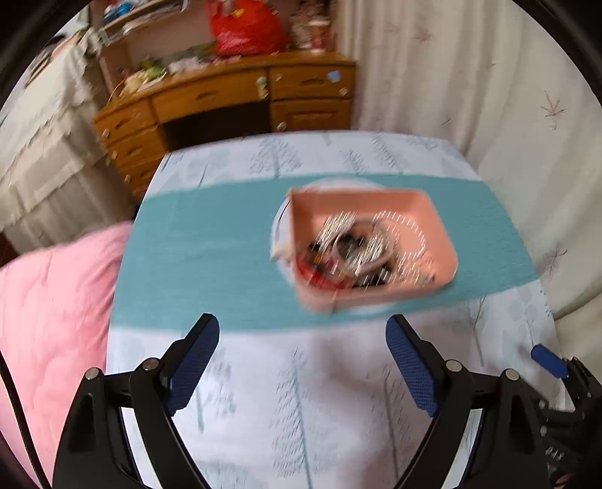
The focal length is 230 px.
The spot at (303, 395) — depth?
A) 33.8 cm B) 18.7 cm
B) 18.7 cm
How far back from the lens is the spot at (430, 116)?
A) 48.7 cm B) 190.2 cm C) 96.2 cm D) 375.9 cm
A) 48.7 cm
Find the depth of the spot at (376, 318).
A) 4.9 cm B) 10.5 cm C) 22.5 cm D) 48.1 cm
C) 22.5 cm
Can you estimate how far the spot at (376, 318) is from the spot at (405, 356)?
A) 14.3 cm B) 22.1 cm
A) 14.3 cm
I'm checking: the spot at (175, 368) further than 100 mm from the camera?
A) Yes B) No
B) No
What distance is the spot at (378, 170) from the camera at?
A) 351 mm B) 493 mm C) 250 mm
A) 351 mm
